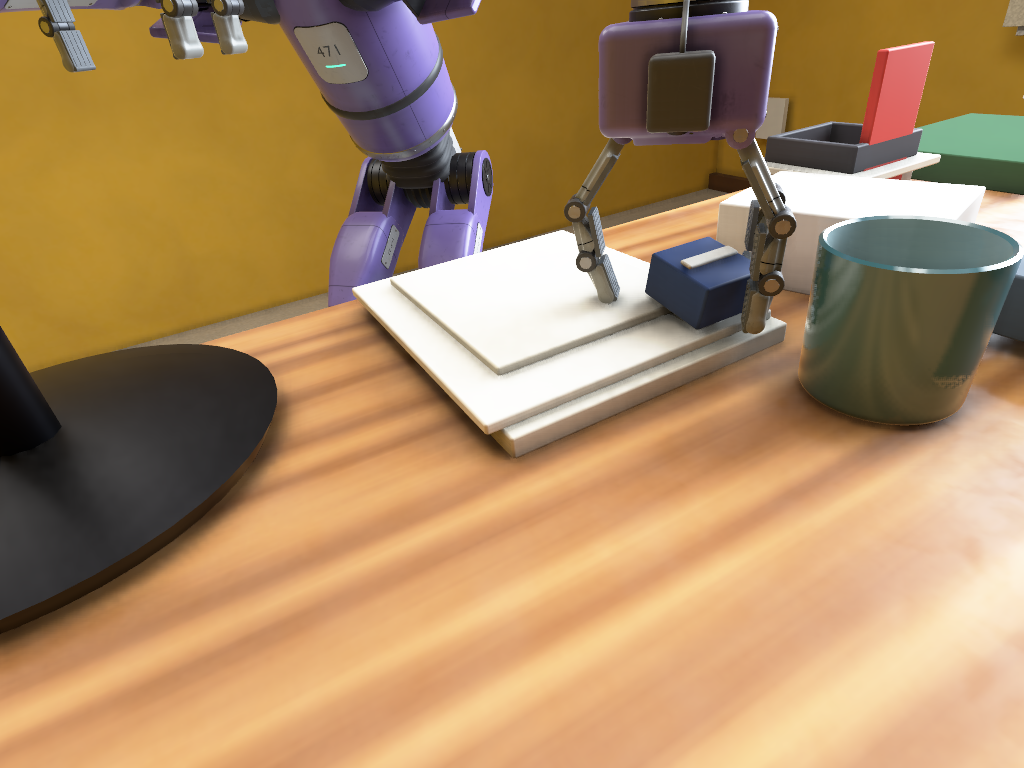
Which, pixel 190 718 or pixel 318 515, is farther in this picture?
pixel 318 515

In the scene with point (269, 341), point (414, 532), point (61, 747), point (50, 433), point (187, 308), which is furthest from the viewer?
point (187, 308)

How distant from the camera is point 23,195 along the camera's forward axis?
205.9 cm

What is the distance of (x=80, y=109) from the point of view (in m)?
2.04

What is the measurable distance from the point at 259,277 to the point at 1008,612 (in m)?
2.72

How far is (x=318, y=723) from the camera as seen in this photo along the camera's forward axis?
0.693 ft

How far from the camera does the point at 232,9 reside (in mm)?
470

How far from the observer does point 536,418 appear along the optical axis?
33.4cm

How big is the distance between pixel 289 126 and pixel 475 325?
93.27 inches

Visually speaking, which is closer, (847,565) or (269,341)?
(847,565)

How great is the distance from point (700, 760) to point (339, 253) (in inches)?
44.16

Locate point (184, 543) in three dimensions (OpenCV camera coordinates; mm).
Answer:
(-166, 81, 297)

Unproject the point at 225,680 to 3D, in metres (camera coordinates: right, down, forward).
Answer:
(-0.112, 0.116, 0.229)

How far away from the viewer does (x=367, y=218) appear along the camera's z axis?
1.19m

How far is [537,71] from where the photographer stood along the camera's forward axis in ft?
9.14

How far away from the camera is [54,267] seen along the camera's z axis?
2.19 meters

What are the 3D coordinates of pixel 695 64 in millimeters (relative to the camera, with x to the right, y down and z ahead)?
(90, -157, 288)

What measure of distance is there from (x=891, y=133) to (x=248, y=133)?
93.44 inches

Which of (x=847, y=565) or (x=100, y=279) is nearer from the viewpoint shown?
(x=847, y=565)

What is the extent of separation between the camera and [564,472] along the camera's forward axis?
315 millimetres

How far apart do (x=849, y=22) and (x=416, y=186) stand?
2590mm

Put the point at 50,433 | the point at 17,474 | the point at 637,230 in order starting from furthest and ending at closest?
1. the point at 637,230
2. the point at 50,433
3. the point at 17,474

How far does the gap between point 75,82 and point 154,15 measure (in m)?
0.35
